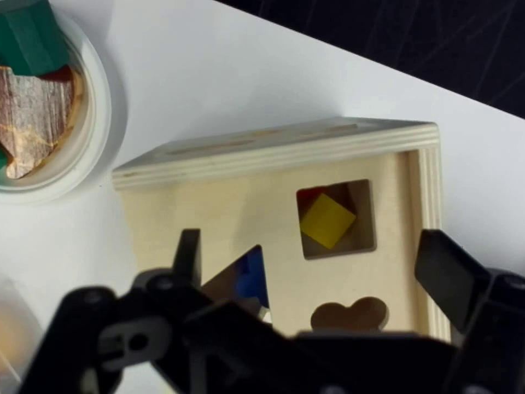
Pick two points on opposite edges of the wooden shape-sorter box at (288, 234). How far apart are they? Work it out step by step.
Actual size ≈ 14.0 cm
Opposite edges: (132, 244), (439, 226)
Size in pixels = √((439 - 132)² + (244 - 226)²) = 308 px
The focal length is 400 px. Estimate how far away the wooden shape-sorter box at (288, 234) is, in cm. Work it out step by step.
Distance = focal length × actual size / size in pixels = 400 × 14.0 / 308 = 18.2 cm
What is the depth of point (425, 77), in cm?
99.9
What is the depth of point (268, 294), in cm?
19.6
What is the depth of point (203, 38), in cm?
29.2
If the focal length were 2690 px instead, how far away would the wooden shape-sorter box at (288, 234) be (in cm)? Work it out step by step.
Distance = focal length × actual size / size in pixels = 2690 × 14.0 / 308 = 122.3 cm
